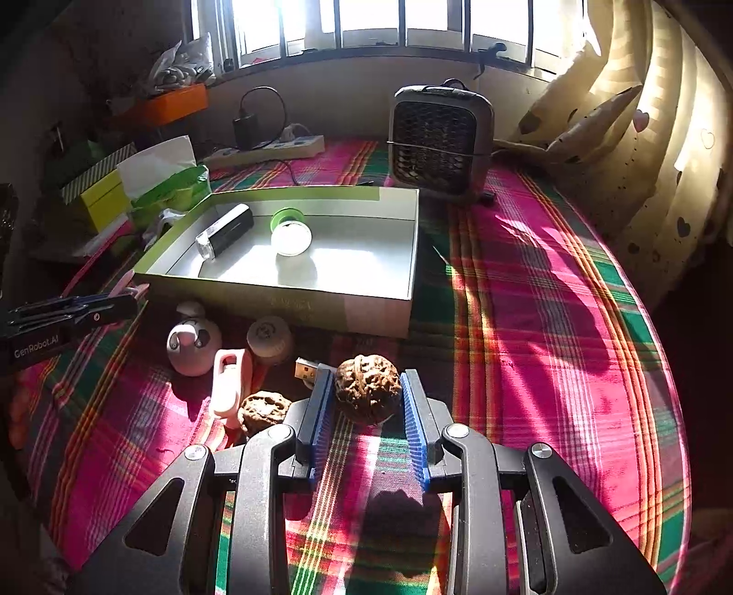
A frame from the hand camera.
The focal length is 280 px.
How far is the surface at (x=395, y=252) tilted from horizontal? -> 1°
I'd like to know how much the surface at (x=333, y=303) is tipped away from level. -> 90°
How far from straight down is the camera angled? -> 44°
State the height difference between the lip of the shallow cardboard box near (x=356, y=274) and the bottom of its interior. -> 4 centimetres
